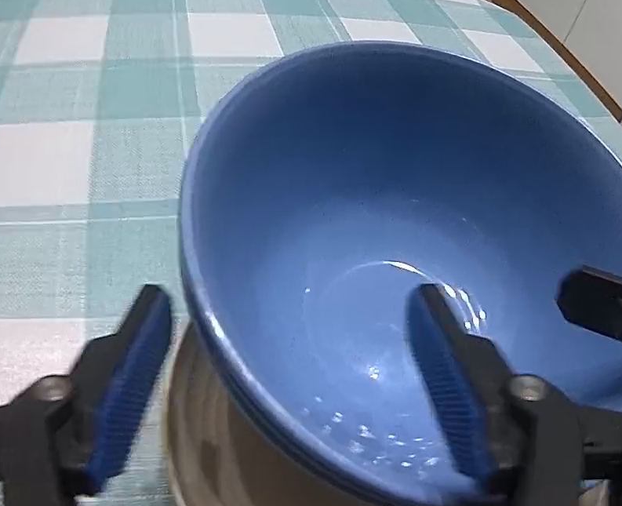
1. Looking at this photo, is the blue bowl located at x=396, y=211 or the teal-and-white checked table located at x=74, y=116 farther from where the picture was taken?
The teal-and-white checked table
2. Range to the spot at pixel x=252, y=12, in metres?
Around 0.411 metres
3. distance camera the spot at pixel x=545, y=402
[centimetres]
Around 7.6 centimetres
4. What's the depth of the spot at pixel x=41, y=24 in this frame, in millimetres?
Around 342 millimetres
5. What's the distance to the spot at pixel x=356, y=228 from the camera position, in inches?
Around 7.9 inches
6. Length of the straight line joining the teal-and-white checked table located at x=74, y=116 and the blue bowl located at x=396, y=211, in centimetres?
Around 22.5 centimetres
